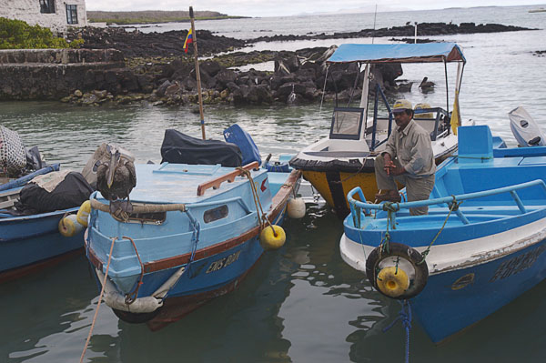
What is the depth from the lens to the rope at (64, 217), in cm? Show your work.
Edge pixels: (68, 212), (63, 228)
Actual span parallel to the image plane ~ 27.2 cm
Apparent span = sqrt((68 - 63)**2 + (228 - 212)**2) = 17 px
Focal length ~ 530 px
Depth = focal length * actual span / apparent span = 530 * 27.2 / 17 = 848.0 cm
